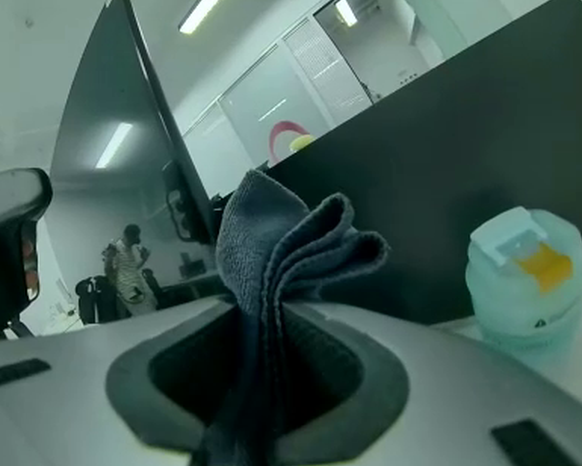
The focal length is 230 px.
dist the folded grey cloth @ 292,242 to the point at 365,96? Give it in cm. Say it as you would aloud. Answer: two hundred fifty-two centimetres
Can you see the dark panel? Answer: yes
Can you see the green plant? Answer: no
